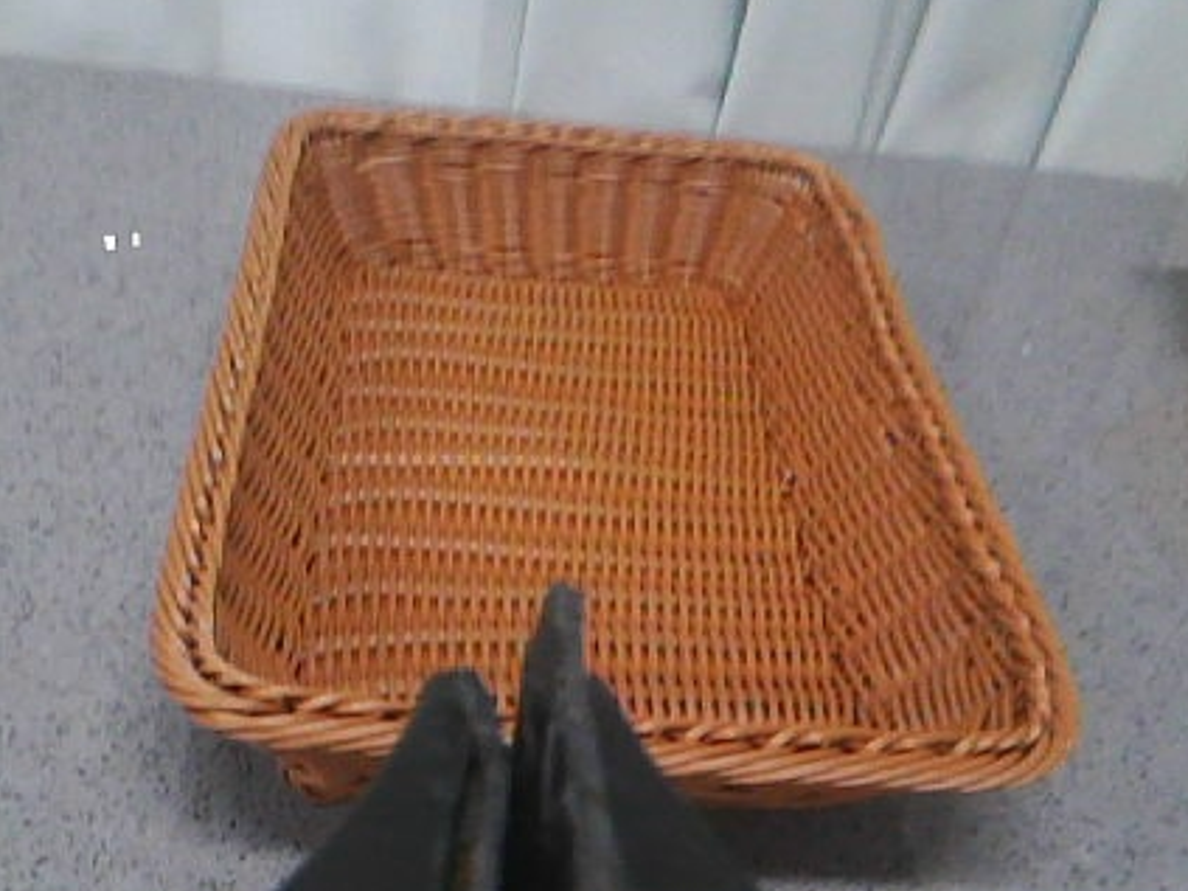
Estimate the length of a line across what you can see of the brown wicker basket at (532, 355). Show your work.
Actual span ~ 24.3 cm
Edge pixels: (192, 452), (976, 466)
Apparent span = sqrt((976 - 192)**2 + (466 - 452)**2) = 784 px
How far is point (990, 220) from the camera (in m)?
0.734
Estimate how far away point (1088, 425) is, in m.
0.590
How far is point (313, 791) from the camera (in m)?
0.383
